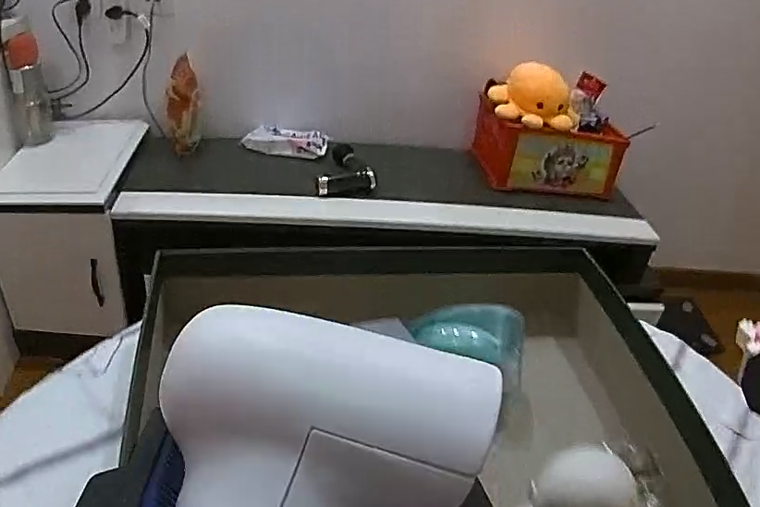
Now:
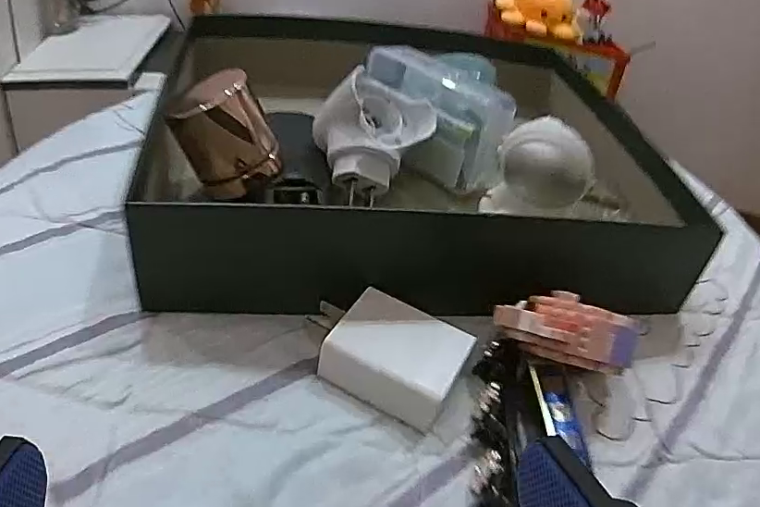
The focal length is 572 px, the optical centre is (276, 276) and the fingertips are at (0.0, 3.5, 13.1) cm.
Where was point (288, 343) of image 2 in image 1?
out of view
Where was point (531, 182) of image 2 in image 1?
out of view
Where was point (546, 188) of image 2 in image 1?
out of view
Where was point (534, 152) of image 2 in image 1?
[572, 497]
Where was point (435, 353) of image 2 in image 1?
out of view
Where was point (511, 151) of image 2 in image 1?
[549, 493]
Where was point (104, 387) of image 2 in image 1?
out of view
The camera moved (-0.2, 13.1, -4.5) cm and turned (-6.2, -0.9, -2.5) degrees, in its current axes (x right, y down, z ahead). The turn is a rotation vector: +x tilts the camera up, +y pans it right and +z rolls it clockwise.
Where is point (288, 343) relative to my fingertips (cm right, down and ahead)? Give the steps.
Match in image 1: out of view, so can't triangulate
Depth by eye ≈ 23.0 cm
Right of the camera = (x − centre x) × depth ÷ focal length = (288 − 276) × 23.0 ÷ 572 = 0.5 cm
Down from the camera = (y − centre y) × depth ÷ focal length = (343 − 276) × 23.0 ÷ 572 = 2.7 cm
From the fingertips = (right, down, depth) − fingertips = (0.5, 2.7, 23.0) − (0.0, 3.5, 13.1) = (0.5, -0.8, 9.9) cm
Is that point where the fingertips would close? no
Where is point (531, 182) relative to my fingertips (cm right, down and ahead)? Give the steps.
Match in image 1: out of view, so can't triangulate
Depth by eye ≈ 24.8 cm
Right of the camera ≈ 12.0 cm
Down from the camera ≈ -4.4 cm
From the fingertips = (right, down, depth) − fingertips = (12.0, -4.4, 24.8) − (0.0, 3.5, 13.1) = (12.0, -7.9, 11.7) cm
Is that point where the fingertips would close? no
